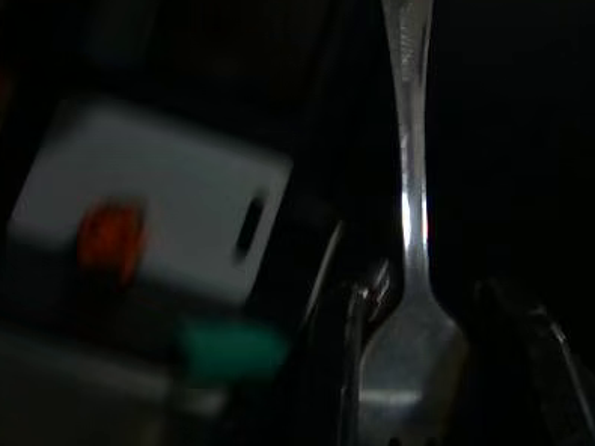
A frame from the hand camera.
The camera sees the point at (374,421) at a depth of 9.1 centimetres.
Measured from the camera, the fork at pixel (407,261) is 11.8 centimetres away.
The point at (413,302) appears at a camera distance of 10.7 centimetres.
The depth of the point at (416,262) is 11.7 centimetres.
From the viewpoint of this photo, the point at (410,409) is 9.3 centimetres away.
Ranking the point at (139,267) and the point at (592,419) by depth, the farther comes out as the point at (139,267).
A straight line from the fork at pixel (407,261) to the point at (592,419) would be 5.2 centimetres long.
The distance from the camera to the point at (303,339) is 9.0 centimetres.
